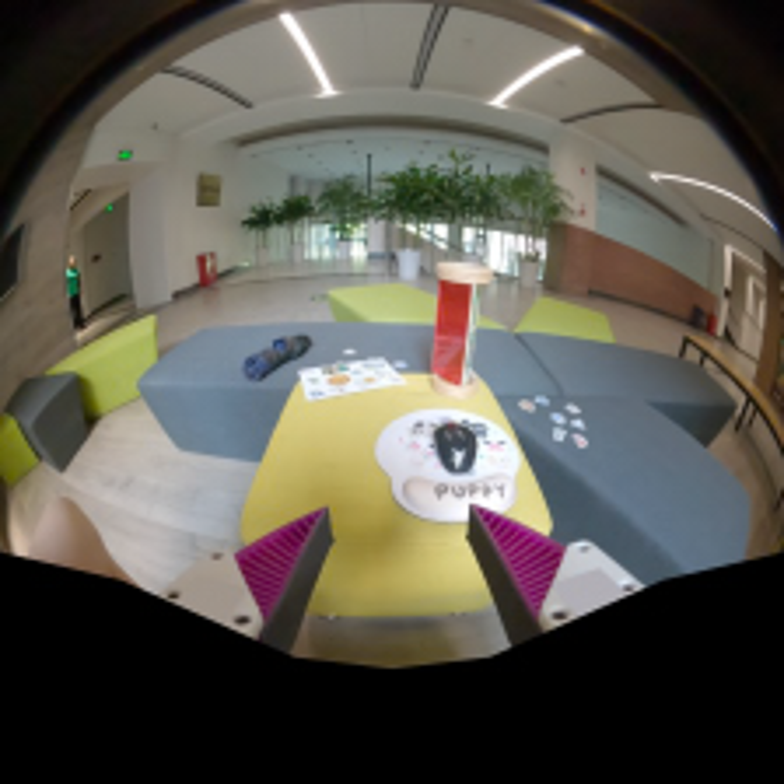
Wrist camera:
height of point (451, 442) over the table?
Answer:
3.6 cm.
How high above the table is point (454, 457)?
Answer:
2.6 cm.
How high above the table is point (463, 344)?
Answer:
10.8 cm.
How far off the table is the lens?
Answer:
32.9 cm.
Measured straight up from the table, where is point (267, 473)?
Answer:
0.0 cm.
